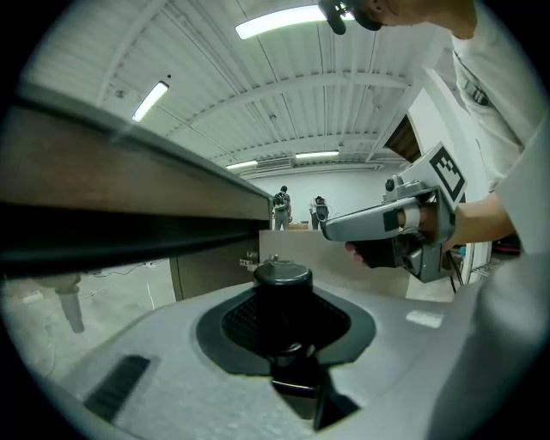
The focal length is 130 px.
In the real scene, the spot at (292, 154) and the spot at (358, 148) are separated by 209 centimeters, point to point.
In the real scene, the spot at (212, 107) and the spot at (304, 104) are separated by 180 centimeters, point to point.
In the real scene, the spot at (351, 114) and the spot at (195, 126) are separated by 356 centimeters, point to point.
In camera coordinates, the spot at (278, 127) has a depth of 277 centimeters.
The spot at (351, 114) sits 212 centimeters from the camera.
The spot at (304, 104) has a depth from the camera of 203 centimeters.
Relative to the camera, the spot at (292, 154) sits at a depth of 404 centimeters.
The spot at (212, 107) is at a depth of 193 centimeters.
